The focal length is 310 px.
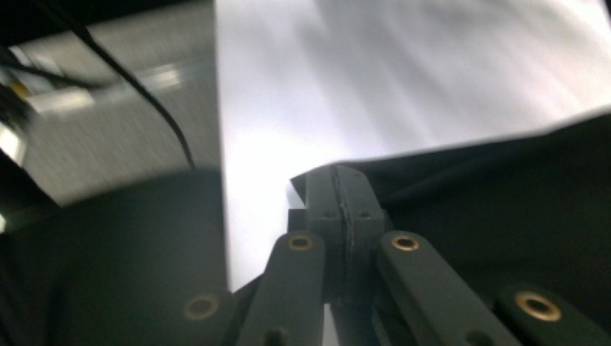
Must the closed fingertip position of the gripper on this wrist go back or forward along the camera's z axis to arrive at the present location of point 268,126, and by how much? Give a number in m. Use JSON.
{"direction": "forward", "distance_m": 0.038}

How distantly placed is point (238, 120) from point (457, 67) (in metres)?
0.113

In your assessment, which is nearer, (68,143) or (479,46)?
(479,46)

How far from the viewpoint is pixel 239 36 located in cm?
18.5

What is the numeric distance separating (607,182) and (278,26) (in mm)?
168

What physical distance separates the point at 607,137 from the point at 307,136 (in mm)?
113

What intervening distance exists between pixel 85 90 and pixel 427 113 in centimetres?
139.7

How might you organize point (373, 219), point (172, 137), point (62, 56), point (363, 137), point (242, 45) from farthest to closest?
point (62, 56), point (172, 137), point (242, 45), point (363, 137), point (373, 219)

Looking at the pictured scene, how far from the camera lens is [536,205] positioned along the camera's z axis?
3.91 inches

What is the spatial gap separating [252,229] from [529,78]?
147 mm

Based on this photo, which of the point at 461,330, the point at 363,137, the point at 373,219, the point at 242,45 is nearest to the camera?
the point at 461,330

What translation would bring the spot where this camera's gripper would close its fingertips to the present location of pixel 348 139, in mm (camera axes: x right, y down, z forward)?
(11, -22, 30)

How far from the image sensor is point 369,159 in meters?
0.130

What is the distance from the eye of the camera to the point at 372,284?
7.8 cm

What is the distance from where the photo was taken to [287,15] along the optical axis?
0.191 m

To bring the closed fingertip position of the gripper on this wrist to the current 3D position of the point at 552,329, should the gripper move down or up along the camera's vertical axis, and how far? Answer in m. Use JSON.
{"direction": "down", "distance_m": 0.018}

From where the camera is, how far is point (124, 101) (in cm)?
113.0

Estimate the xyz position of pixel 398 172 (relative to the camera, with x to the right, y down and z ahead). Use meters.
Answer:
(0.035, 0.000, 0.116)

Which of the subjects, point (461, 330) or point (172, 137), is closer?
point (461, 330)

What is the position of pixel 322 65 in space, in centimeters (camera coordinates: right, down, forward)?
(0.9, -5.7, 16.6)

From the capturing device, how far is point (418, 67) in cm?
15.9

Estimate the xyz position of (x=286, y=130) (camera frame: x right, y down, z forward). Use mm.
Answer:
(-9, -20, 148)

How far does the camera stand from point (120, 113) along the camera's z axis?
1.102 meters

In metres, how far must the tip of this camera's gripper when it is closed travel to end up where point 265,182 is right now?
0.035

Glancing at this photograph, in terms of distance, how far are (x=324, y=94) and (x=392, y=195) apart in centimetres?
7.0

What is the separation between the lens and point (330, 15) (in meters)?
0.187
